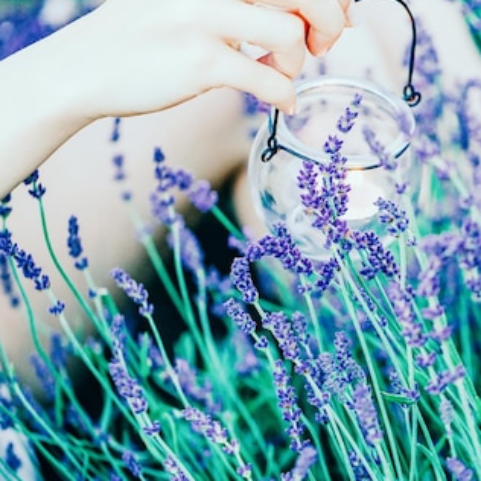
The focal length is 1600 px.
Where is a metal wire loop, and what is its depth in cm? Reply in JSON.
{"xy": [405, 92], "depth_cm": 78.6}
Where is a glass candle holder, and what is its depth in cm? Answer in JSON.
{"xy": [359, 149], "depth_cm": 80.5}
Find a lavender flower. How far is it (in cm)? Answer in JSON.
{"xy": [289, 408], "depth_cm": 65.9}
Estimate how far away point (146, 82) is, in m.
0.679
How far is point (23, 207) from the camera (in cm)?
91.2
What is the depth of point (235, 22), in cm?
67.3
